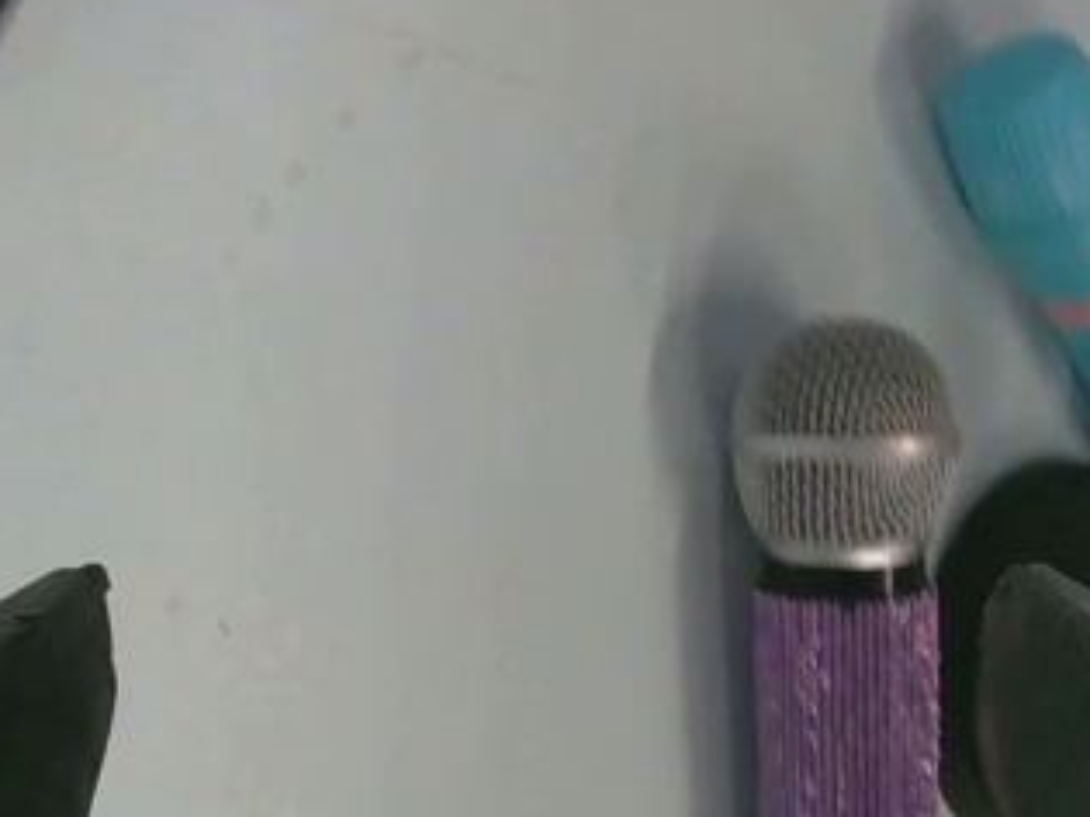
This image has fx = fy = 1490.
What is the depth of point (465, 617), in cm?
30.2
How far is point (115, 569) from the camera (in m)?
0.259
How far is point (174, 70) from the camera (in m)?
0.265
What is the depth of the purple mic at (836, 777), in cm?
32.8
